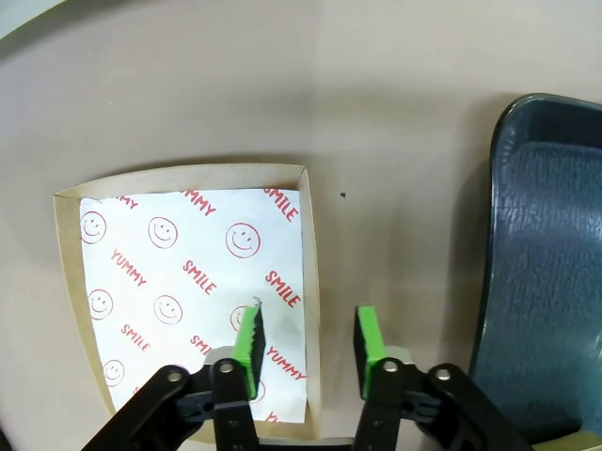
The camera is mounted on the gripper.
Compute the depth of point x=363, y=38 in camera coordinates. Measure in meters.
Approximately 0.141 m.
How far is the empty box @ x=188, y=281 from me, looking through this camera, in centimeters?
Estimated at 17.3 cm.
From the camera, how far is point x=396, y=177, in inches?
Estimated at 6.0 in.
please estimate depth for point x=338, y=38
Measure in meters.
Roughly 0.143 m from the viewpoint.
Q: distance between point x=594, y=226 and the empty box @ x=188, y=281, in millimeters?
227 mm
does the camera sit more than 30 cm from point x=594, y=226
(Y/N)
N
